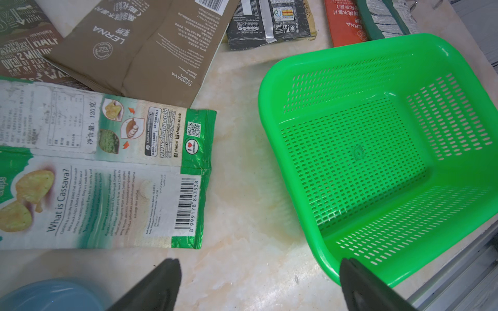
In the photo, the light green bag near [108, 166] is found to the left of the gripper.
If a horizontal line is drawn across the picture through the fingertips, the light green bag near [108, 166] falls above it.
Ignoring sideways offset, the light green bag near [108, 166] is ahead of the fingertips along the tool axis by 13 centimeters.
